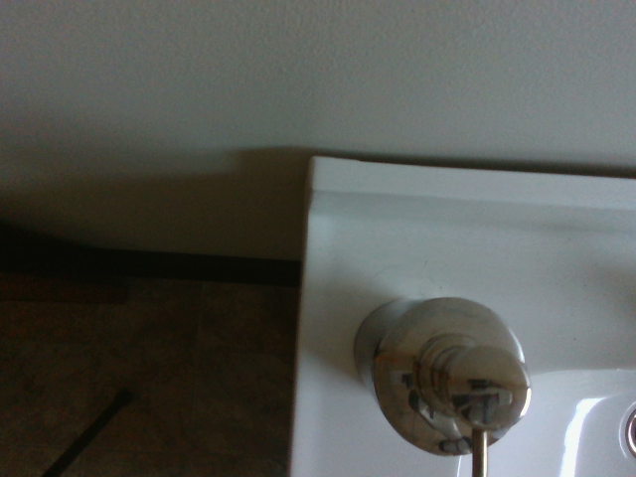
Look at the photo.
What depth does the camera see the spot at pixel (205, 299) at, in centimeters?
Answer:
120.4 centimeters.
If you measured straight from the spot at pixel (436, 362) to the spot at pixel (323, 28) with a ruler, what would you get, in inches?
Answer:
4.9 inches.
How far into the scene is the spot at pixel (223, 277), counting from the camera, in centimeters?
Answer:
117.3 centimeters.
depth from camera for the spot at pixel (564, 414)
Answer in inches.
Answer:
14.7 inches.
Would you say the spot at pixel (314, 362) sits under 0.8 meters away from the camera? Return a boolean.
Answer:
True
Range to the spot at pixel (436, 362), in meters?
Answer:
0.207 meters.
